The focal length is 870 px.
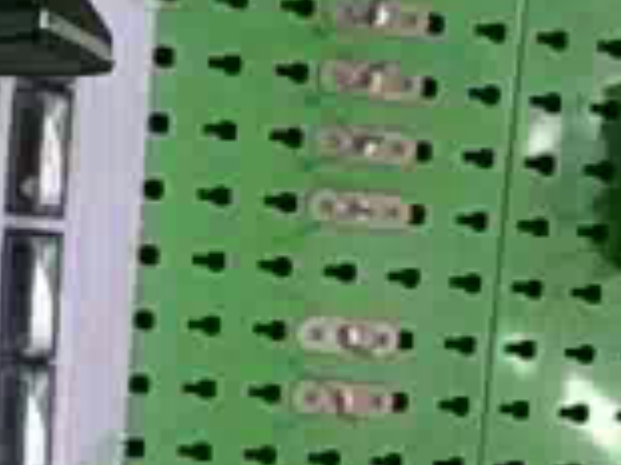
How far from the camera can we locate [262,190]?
2.499ft

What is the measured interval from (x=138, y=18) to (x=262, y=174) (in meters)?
0.155

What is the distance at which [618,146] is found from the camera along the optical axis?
0.743 meters

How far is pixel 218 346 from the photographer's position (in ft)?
2.512

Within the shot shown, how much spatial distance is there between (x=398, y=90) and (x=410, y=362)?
23.8 cm

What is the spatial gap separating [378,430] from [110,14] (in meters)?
0.396

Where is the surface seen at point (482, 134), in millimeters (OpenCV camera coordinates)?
(152, -87, 752)

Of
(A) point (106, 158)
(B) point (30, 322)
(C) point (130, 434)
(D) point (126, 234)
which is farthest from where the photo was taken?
(C) point (130, 434)

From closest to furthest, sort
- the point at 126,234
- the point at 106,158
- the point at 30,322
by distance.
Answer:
the point at 30,322, the point at 106,158, the point at 126,234

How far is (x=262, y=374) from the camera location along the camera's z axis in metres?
0.763

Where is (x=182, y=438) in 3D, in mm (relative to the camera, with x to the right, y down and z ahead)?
(-106, 178, 769)

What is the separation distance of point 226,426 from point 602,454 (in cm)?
33.6

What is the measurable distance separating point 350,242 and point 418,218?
0.064 m

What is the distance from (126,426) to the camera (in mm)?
769

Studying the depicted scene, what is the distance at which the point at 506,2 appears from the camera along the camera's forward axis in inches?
29.61

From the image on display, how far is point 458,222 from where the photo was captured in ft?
2.497

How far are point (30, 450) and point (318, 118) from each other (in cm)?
34.4

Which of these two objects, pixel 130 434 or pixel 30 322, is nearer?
pixel 30 322

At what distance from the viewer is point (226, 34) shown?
30.12 inches

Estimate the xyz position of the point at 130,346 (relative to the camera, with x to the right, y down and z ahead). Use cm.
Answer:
(-14.7, 9.7, 76.7)

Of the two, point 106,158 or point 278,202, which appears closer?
point 106,158

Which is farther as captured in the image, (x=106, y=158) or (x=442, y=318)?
(x=442, y=318)

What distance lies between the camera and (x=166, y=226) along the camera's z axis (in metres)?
0.766
